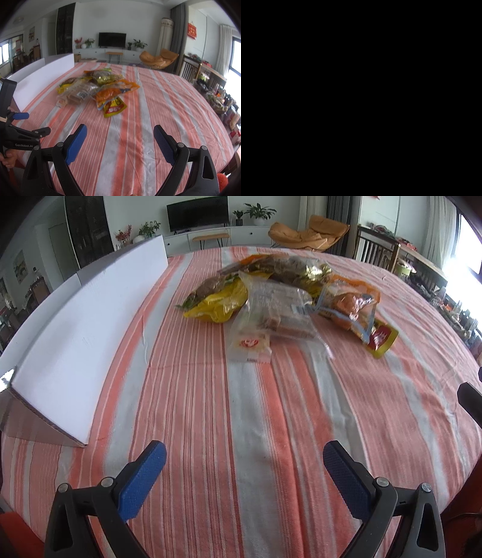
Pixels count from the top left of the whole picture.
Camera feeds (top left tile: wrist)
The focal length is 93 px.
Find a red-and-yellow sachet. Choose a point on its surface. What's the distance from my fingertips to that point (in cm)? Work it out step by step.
Where the fingertips would meet: pixel (120, 125), depth ≈ 12.9 cm
Red-and-yellow sachet: pixel (114, 108), depth ≈ 24.4 cm
Ahead = object depth − fingertip depth = 24.4 − 12.9 = 11.5 cm
Right of the fingertips ≈ -1.3 cm
Down from the fingertips ≈ -1.3 cm
Total distance = √(ahead² + right² + down²) = √(11.5² + (-1.3)² + (-1.3)²) = 11.6 cm
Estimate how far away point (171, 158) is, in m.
0.059
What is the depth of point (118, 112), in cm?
23.6
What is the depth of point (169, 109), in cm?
27.3
